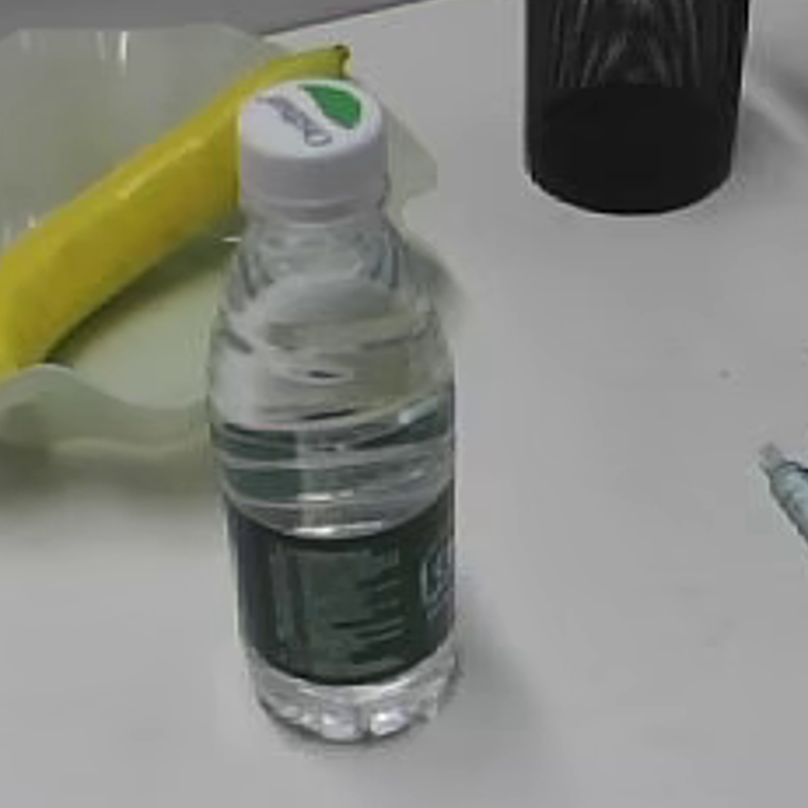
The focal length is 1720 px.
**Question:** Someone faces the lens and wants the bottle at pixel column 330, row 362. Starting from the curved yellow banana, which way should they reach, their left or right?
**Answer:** Left.

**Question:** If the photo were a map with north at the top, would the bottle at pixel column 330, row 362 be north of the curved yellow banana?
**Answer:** No.

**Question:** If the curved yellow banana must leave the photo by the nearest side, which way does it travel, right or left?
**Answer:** Left.

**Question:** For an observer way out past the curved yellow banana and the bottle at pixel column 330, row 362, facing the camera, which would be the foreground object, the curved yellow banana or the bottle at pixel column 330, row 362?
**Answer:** The curved yellow banana.

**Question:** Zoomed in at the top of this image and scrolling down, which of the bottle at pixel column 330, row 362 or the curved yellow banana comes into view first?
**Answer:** The curved yellow banana.

